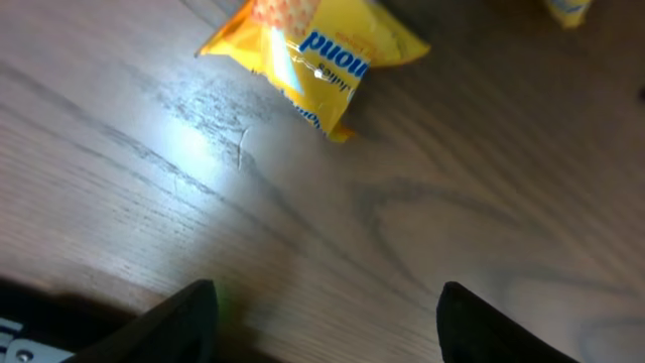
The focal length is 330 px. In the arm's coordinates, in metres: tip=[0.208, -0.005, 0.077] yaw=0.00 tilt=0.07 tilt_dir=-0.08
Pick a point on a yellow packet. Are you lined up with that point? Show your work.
Yellow packet: at (309, 41)
Spot straight below the gripper: (312, 169)
Error right in the image ≈ -0.002 m
Error up in the image ≈ 0.065 m
Image right, in the arm's axes = (cos(yaw), sin(yaw)) = (cos(0.00), sin(0.00)) = (1.000, 0.000)
Image up, in the arm's axes = (-sin(yaw), cos(yaw)) = (0.000, 1.000)
Move = error right * image right + error up * image up = -0.002 * (1.000, 0.000) + 0.065 * (0.000, 1.000) = (-0.002, 0.065) m
New position = tip + move = (0.208, -0.005) + (-0.002, 0.065) = (0.206, 0.060) m
Distance to move = sqrt((-0.002)^2 + 0.065^2) = 0.065 m
Lined up (within 0.02 m)? 0.065 >= 0.02, so no
